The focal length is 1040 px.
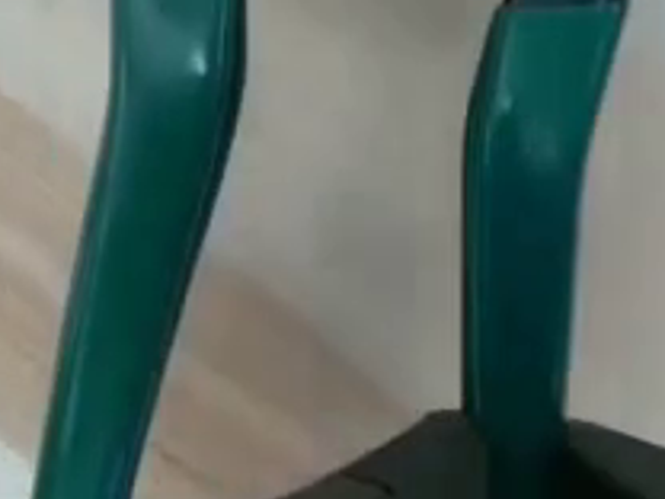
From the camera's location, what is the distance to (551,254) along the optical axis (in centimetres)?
8.9

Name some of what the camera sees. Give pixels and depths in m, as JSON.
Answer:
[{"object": "pruning shears", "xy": [538, 148], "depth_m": 0.087}]

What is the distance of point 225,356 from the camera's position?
0.445 ft

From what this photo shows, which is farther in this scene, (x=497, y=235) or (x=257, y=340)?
(x=257, y=340)

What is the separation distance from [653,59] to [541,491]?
0.184 feet

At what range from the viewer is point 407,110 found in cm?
12.6

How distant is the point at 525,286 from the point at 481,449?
1.5 cm

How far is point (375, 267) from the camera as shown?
13.0cm

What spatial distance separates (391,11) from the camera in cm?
12.4

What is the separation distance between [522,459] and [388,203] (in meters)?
0.045

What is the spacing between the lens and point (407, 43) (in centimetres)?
12.4

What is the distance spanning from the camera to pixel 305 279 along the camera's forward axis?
13.2 centimetres

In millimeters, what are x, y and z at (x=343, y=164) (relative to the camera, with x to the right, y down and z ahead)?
(2, -10, 128)

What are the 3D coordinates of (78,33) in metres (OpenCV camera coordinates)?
(-0.030, -0.026, 0.130)

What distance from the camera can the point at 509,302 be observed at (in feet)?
0.297

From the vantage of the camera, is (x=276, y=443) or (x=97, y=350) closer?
(x=97, y=350)

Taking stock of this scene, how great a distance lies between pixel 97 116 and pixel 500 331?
0.064 m
